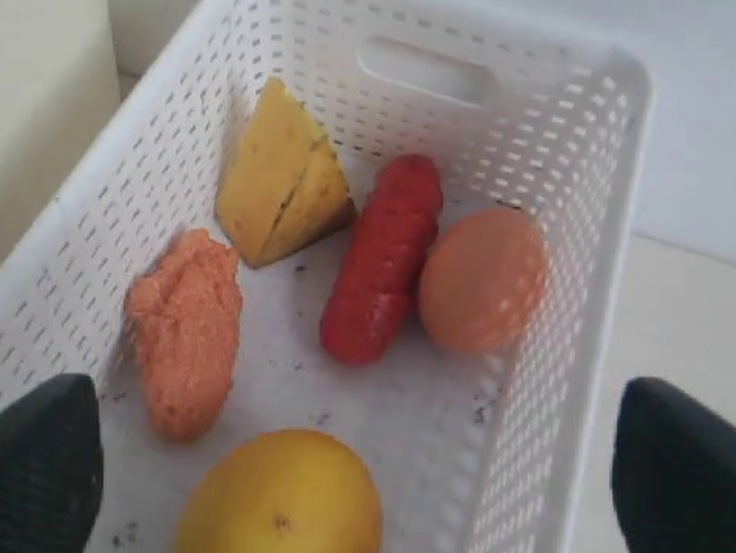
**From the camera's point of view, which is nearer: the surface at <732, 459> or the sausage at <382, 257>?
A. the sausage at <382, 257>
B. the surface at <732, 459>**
B. the surface at <732, 459>

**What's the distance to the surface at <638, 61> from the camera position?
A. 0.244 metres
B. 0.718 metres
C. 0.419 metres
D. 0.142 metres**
A. 0.244 metres

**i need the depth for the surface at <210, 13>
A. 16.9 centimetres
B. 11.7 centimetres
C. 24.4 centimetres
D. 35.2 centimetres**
C. 24.4 centimetres

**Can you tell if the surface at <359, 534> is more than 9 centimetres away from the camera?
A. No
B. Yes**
B. Yes

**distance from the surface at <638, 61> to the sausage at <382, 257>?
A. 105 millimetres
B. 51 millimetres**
A. 105 millimetres

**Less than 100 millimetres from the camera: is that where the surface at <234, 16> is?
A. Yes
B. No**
B. No

